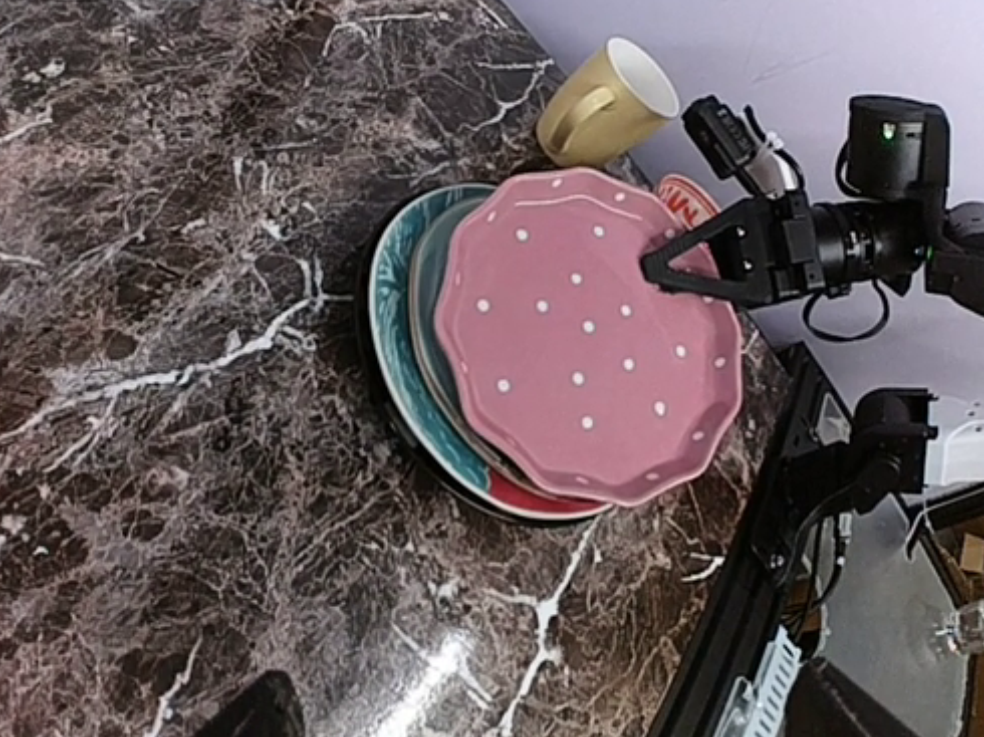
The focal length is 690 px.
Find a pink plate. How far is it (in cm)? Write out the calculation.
Location: (599, 378)
Opposite edges: (494, 194), (674, 484)
Size in pixels = √((674 - 494)² + (484 - 194)²) = 341 px
Physical size ≈ 18.9 cm
Distance = focal length · physical size / size in pixels = 690 · 18.9 / 341 = 38.2 cm
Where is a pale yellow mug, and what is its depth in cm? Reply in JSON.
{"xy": [621, 97], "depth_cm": 48.8}
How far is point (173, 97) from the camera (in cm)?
35.0
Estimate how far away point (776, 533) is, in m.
0.54
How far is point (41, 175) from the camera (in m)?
0.28
